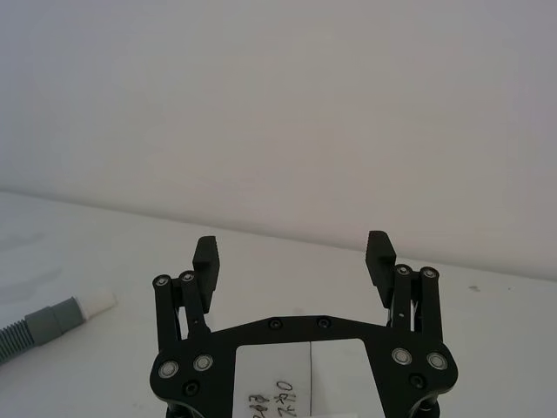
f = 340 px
Operator: If I'm looking through this camera, how far away is the point at (466, 139)? Give it in m. Number only.
Robot: 0.313
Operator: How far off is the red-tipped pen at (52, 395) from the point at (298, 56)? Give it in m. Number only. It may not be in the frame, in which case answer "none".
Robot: none
Operator: At what distance from the camera does the white-tipped cuff appear? Give it in m. Number only. It may not be in the frame, in which case answer "none".
Robot: 0.276
